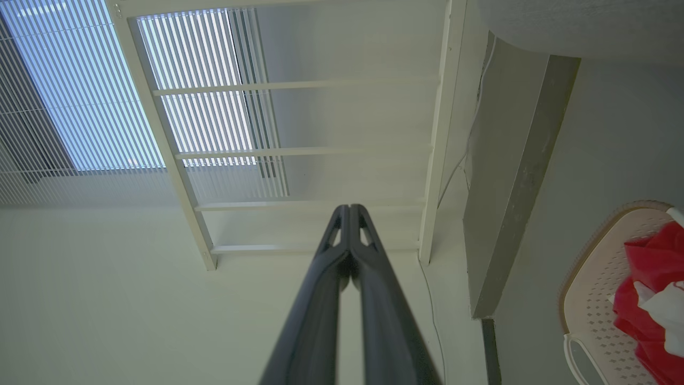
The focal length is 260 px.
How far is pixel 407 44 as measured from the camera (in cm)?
87.1

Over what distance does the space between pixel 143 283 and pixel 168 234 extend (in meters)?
0.221

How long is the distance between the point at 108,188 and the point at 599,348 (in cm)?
175.8

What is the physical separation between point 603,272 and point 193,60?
1.119 metres

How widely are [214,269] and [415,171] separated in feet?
3.069

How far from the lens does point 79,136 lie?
1120mm

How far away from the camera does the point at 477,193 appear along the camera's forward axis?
3.047 feet

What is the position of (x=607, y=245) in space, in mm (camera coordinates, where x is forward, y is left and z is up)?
(374, -402, -81)

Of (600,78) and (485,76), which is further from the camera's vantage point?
(485,76)

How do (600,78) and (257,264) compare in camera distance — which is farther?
(257,264)

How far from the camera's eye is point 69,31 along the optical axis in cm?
90.0

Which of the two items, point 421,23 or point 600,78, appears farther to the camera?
point 421,23

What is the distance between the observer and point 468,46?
0.846 meters

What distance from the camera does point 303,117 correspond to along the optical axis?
1021mm

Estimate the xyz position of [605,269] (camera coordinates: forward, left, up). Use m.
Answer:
(0.397, -0.423, -0.125)

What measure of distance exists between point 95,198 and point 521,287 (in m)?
1.810

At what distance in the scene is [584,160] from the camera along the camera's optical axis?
0.547 metres

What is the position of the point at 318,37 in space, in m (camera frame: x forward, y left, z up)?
(0.866, 0.077, 0.518)

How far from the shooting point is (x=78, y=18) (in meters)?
0.883

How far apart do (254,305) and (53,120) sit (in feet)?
3.993

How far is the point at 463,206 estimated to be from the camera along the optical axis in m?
1.078
